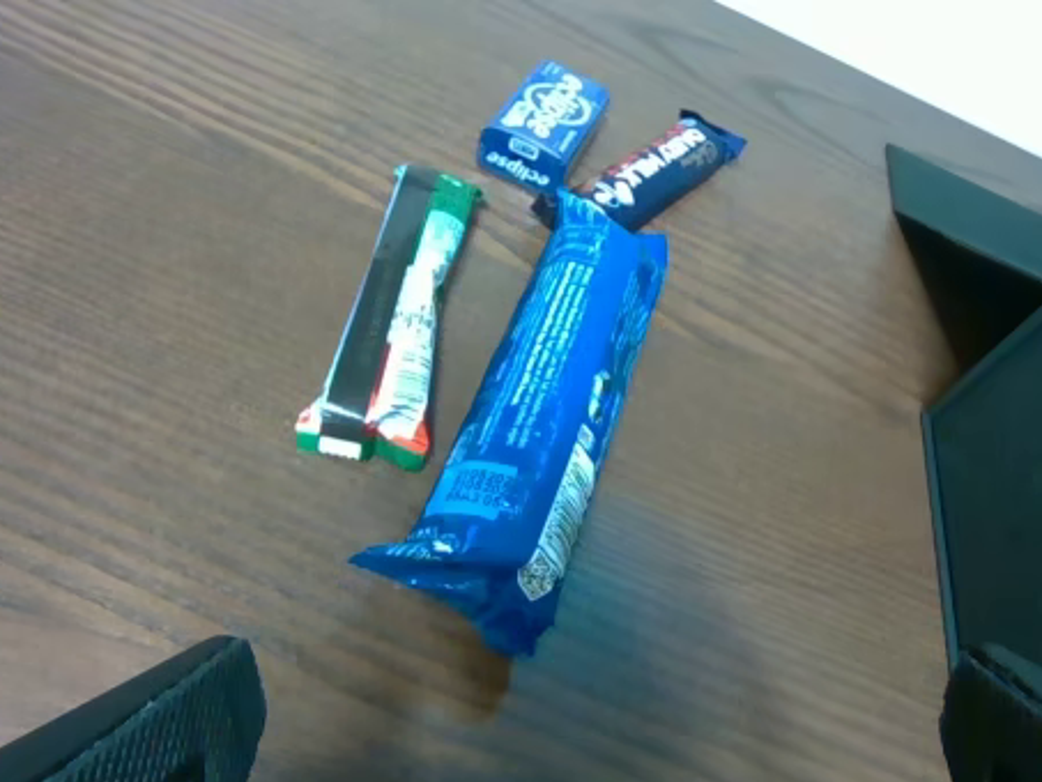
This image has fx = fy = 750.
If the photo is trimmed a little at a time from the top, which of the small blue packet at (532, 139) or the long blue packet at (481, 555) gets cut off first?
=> the small blue packet
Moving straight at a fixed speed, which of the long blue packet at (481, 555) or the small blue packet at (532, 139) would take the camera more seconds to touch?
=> the small blue packet
